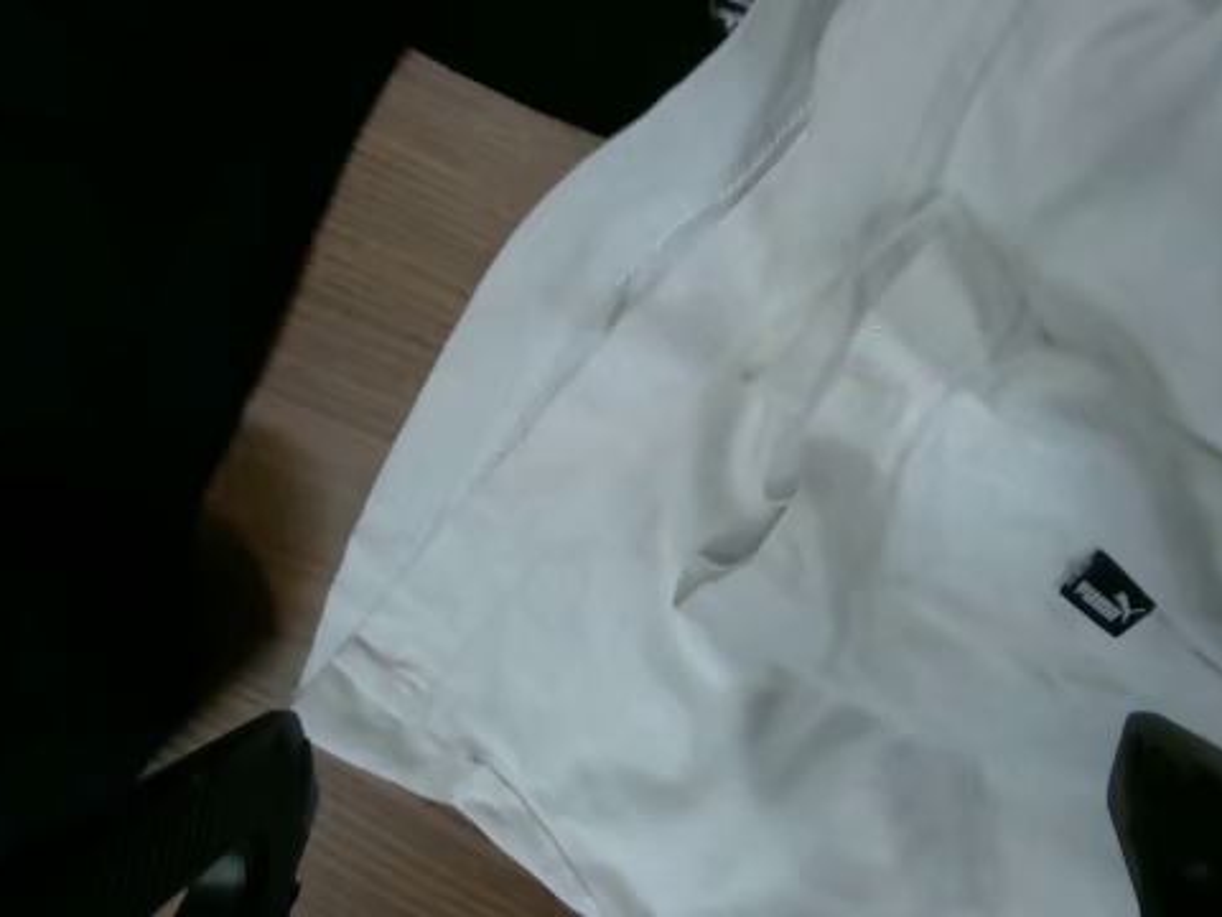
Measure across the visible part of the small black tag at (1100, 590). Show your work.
Physical size ≈ 2.0 cm
Edges: (1077, 567), (1135, 625)
Size in pixels = √((1135 − 1077)² + (625 − 567)²) = 82 px
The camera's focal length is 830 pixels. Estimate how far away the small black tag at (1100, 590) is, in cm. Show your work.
Distance from the camera = focal length × physical size ÷ size in pixels = 830 × 2.0 ÷ 82 = 20.2 cm
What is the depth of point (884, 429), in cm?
18.7
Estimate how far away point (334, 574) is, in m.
0.22
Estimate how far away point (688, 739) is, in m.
0.22
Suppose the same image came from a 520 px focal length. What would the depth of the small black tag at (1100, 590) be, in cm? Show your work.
Distance from the camera = focal length × physical size ÷ size in pixels = 520 × 2.0 ÷ 82 = 12.7 cm
